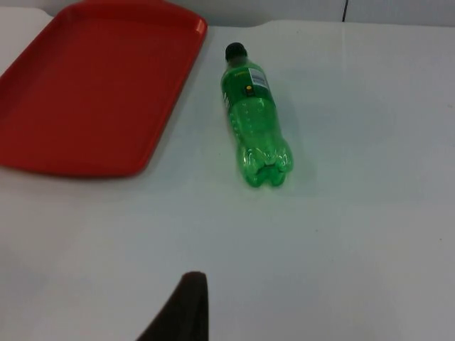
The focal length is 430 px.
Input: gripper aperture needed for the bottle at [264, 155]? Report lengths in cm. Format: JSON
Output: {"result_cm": 5.6}
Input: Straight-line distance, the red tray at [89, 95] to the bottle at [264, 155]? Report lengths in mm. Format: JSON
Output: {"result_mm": 286}
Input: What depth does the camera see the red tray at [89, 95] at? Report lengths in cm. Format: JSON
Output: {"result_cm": 60.4}
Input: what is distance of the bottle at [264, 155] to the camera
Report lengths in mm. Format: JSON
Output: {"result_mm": 465}
